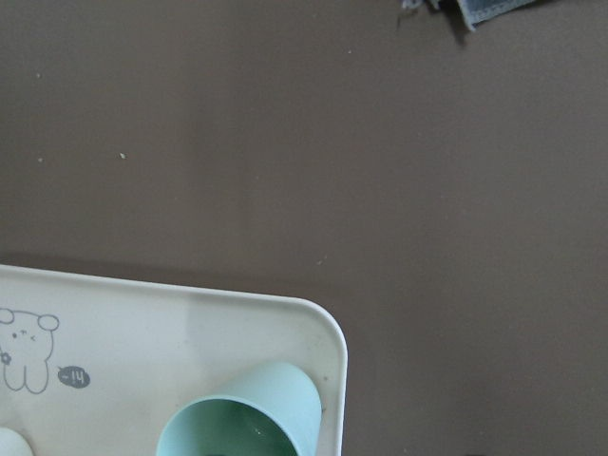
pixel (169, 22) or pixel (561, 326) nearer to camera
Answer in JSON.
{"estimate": "pixel (561, 326)"}
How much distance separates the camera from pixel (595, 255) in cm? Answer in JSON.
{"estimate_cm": 24.3}
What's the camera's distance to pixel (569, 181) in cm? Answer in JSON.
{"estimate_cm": 24.4}
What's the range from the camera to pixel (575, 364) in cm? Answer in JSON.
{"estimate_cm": 24.7}
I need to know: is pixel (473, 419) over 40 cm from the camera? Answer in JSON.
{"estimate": false}
